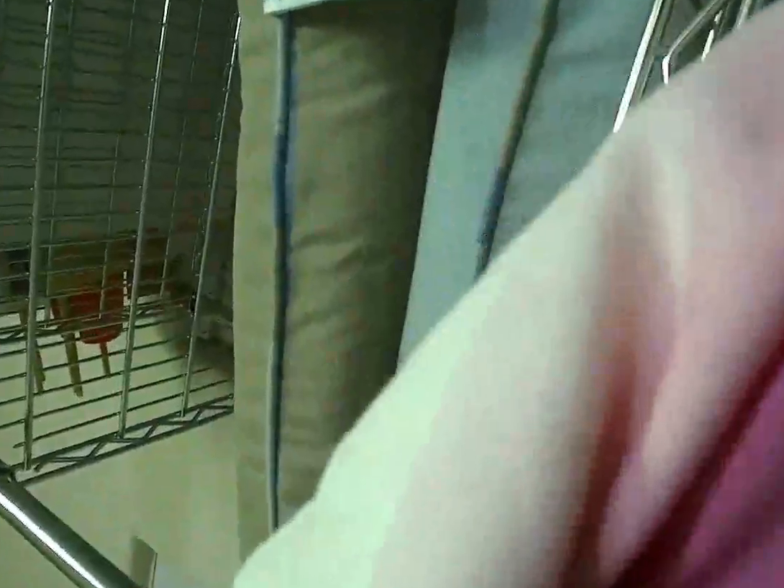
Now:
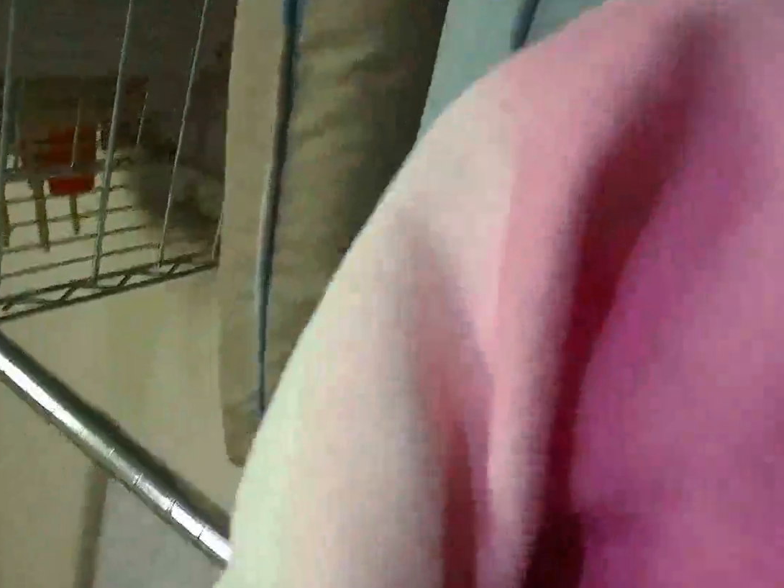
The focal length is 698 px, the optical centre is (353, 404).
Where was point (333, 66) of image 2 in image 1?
[326, 259]
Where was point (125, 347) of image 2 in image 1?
[158, 478]
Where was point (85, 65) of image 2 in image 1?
[110, 225]
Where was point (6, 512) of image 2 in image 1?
out of view
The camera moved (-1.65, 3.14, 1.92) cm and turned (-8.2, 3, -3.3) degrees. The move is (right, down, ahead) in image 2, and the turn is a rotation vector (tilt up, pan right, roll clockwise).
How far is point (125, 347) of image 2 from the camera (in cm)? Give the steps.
In image 1: (158, 478)
Lens distortion: small
Without the rotation = (158, 478) rotated by (8.2, -3, 3.3) degrees = (118, 366)
Shift in y = 366 - 347 = 19 px
Pixels from centre = 366 - 404 = -38 px
Depth = (focal length * move down - pixels from centre * move ahead) / shift = (698 * 3.14 - (-38) * 1.92) / 19 = (2191.72 - (-72.96)) / 19 = 2264.68 / 19 = 119.2 cm
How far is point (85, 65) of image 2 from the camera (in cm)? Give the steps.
In image 1: (110, 225)
Lens distortion: too large to triangulate
Depth ≈ 71.9 cm
